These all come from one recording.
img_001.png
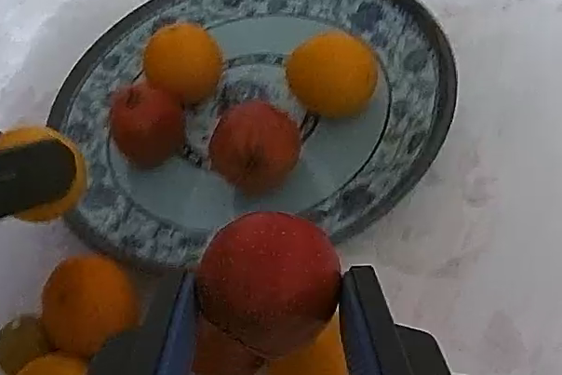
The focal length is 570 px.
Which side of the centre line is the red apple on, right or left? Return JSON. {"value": "left"}
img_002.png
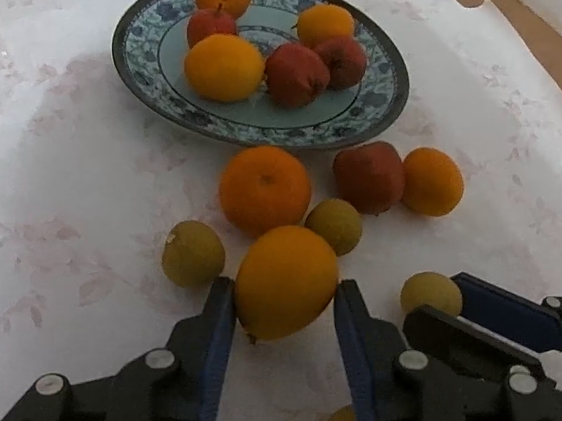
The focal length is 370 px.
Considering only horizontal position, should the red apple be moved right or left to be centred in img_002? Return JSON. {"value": "left"}
